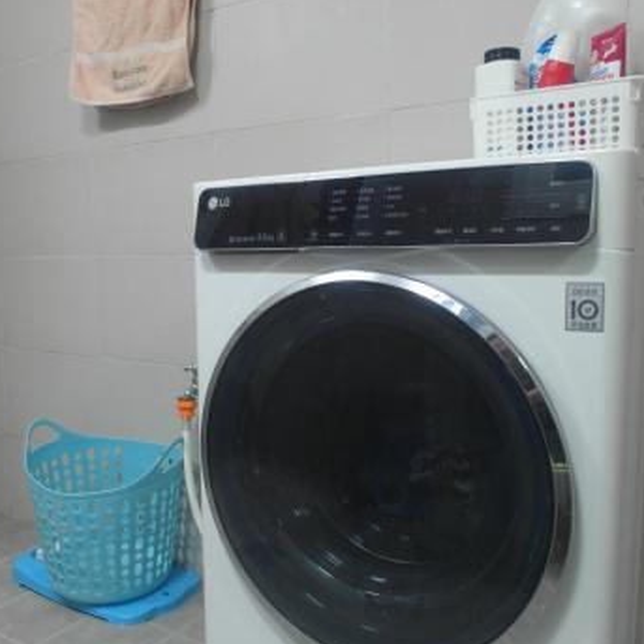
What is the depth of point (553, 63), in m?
0.97
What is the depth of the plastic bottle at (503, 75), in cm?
100.0
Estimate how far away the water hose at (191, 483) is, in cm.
156.1
